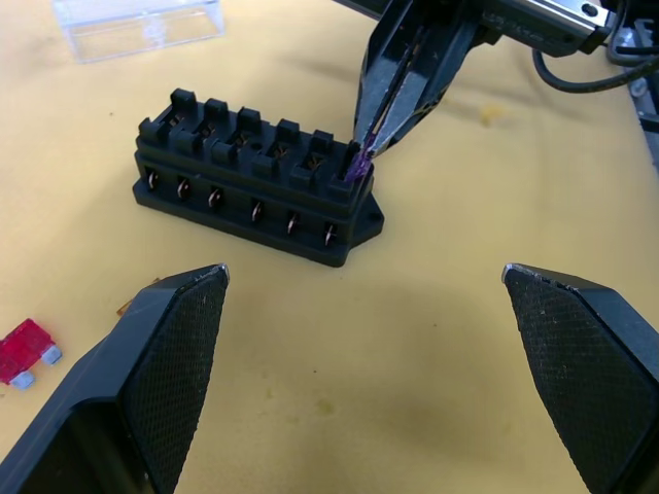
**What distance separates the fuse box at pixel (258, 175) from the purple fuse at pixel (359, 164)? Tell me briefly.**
Approximately 3.9 cm.

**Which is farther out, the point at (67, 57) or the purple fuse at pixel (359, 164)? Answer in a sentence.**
It would be the point at (67, 57).

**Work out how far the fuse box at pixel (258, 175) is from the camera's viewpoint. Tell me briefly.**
Roughly 15.7 cm from the viewpoint.

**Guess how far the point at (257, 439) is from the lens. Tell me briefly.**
Around 12.2 cm.

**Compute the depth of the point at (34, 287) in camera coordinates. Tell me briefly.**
Looks like 14.6 cm.

